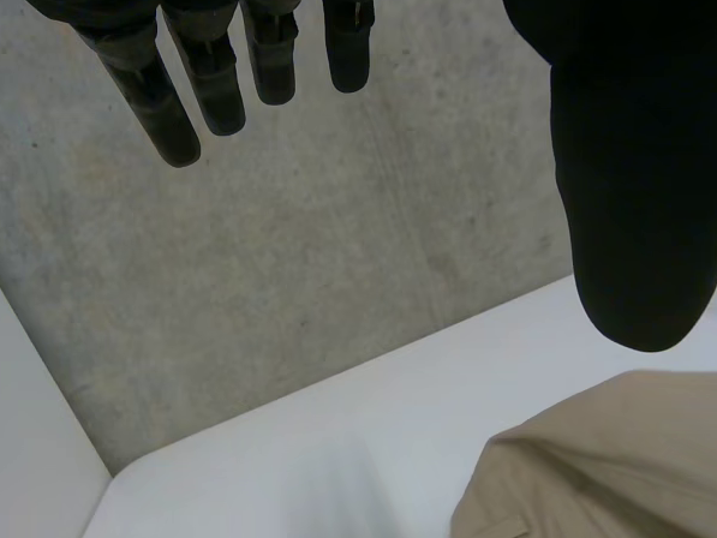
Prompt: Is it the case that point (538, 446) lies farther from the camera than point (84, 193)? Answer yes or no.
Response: No

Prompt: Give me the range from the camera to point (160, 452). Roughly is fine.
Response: 725 millimetres

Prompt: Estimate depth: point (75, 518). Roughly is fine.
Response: 594 millimetres

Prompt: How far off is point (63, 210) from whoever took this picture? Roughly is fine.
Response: 647 millimetres

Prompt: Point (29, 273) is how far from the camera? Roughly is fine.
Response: 655 millimetres

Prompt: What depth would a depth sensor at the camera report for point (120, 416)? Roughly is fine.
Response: 717 millimetres

